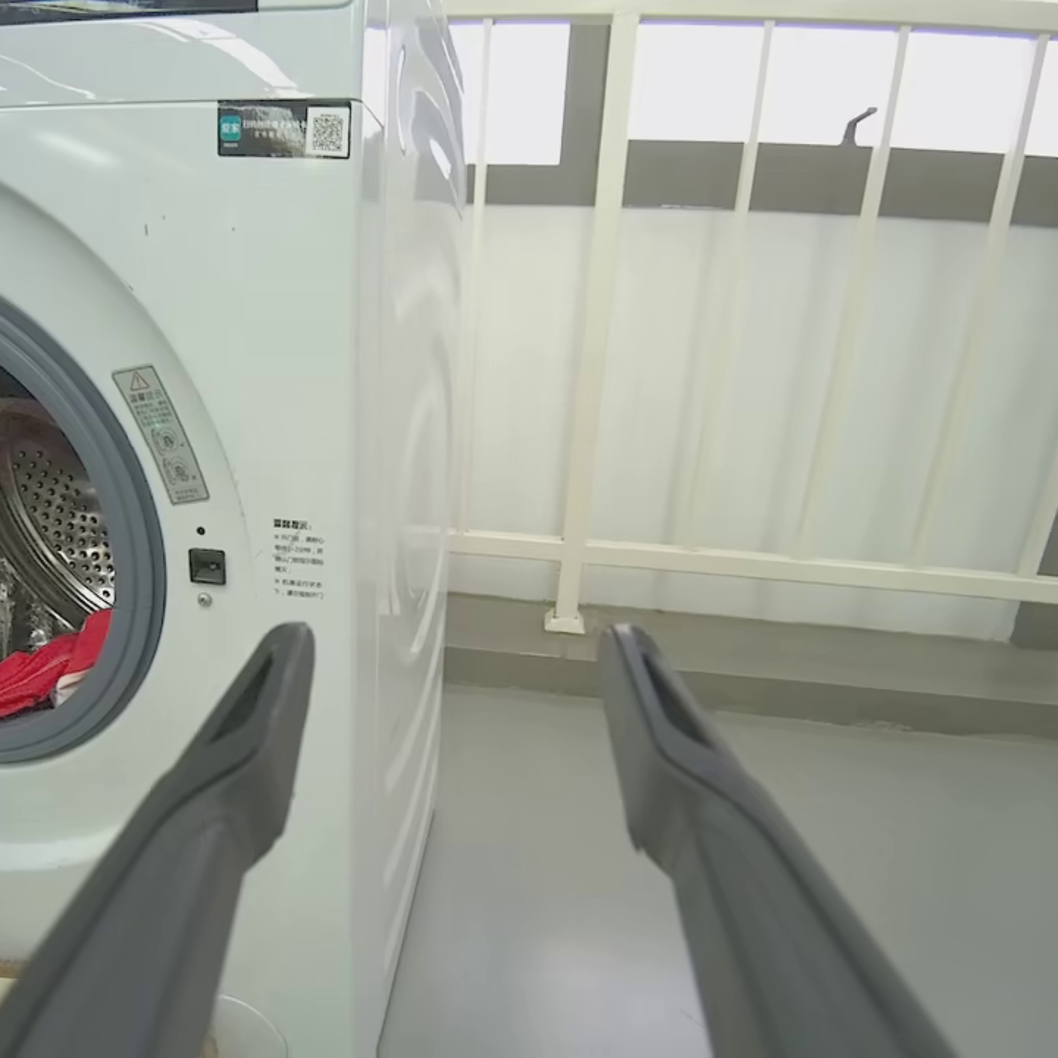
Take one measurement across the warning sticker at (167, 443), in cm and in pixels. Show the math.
Physical size ≈ 8.3 cm
Edges: (133, 369), (195, 502)
Apparent size = √((195 − 133)² + (502 − 369)²) = 147 px
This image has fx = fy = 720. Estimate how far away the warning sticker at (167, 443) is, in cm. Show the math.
Depth = focal length × physical size ÷ apparent size = 720 × 8.3 ÷ 147 = 40.7 cm
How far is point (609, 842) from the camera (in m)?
0.892
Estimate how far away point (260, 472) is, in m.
0.397
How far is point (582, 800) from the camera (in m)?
0.969
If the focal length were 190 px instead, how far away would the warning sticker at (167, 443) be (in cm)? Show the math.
Depth = focal length × physical size ÷ apparent size = 190 × 8.3 ÷ 147 = 10.7 cm
